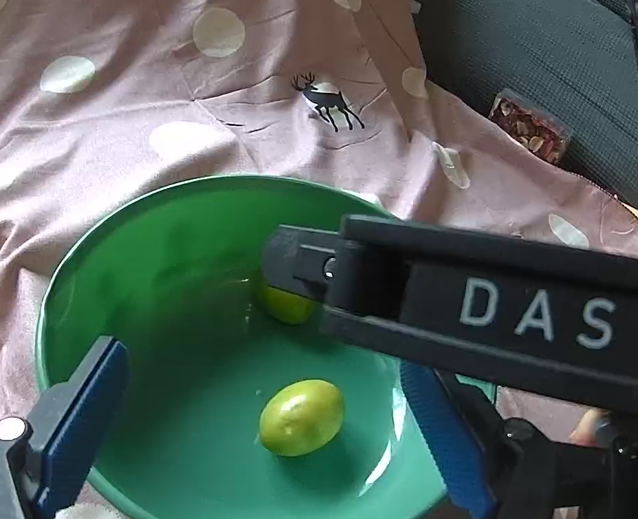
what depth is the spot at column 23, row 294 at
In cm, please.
Around 19.7 cm.
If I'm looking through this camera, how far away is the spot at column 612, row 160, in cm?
Around 48.8 cm.
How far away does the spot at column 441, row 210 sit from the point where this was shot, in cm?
Around 41.6 cm.
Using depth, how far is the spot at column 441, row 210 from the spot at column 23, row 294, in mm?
Around 371 mm.
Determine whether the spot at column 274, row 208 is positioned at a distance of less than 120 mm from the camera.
No.
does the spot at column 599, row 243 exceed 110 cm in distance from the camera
No.
